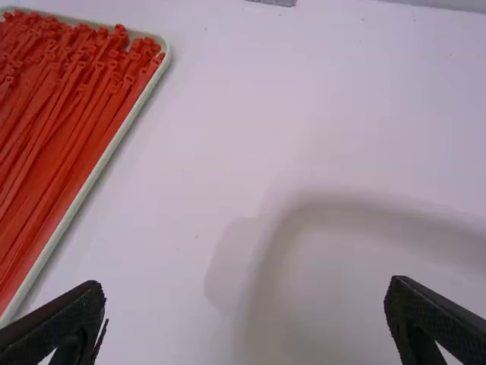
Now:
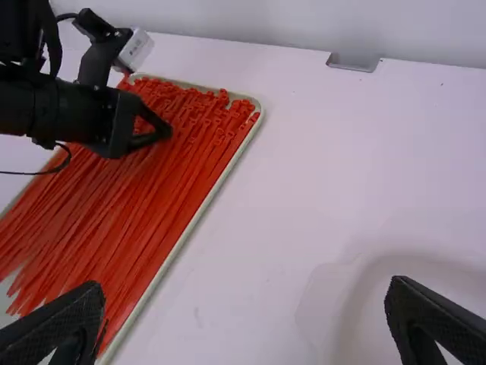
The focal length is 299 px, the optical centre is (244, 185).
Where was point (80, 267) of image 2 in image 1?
out of view
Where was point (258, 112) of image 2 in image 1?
[164, 53]
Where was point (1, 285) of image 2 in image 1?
out of view
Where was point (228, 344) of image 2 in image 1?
[136, 321]
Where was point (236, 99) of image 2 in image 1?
[137, 37]
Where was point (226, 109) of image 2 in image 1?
[125, 49]
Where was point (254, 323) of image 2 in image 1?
[166, 293]
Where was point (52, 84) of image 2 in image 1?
moved
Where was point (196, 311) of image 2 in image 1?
hidden
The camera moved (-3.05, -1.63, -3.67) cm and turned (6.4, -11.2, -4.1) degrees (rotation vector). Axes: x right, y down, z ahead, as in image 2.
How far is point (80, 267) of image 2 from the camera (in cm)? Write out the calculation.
Match in image 1: out of view, so can't triangulate
Depth by eye ≈ 31.8 cm
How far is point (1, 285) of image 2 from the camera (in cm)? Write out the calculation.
Match in image 1: out of view, so can't triangulate
Depth by eye ≈ 34.0 cm
